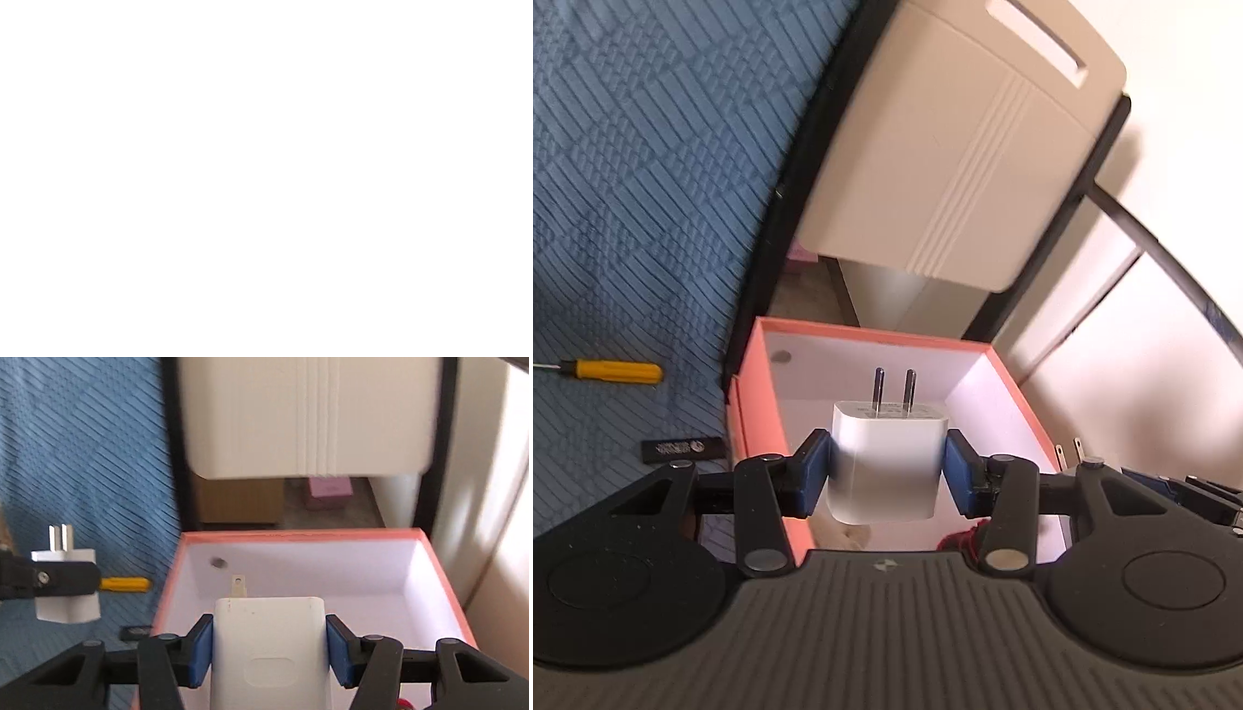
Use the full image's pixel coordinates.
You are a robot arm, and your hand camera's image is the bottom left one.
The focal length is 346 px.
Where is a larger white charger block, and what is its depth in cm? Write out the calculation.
Position in the image: (269, 652)
Opposite edges: (213, 644), (327, 646)
Apparent span = √((327 − 213)² + (646 − 644)²) = 114 px
True span ≈ 3.9 cm
Depth = focal length × true span / apparent span = 346 × 3.9 / 114 = 11.8 cm
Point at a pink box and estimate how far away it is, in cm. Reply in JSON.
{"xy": [445, 588], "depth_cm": 33.6}
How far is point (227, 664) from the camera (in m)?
0.11
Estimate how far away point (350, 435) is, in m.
0.33
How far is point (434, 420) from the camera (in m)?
0.31
